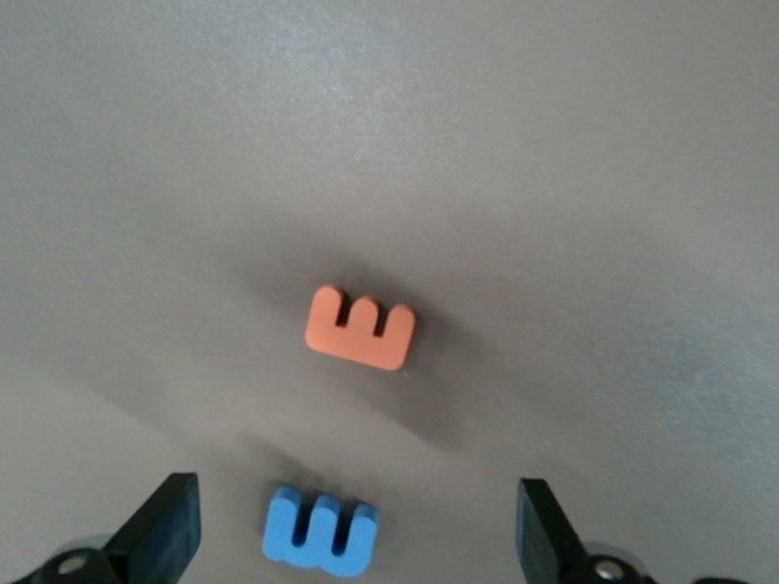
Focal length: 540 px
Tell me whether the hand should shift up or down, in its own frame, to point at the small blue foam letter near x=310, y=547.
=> Down
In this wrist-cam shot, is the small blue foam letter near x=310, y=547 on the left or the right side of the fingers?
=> Left
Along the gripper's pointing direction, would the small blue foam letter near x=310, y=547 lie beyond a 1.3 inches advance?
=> No
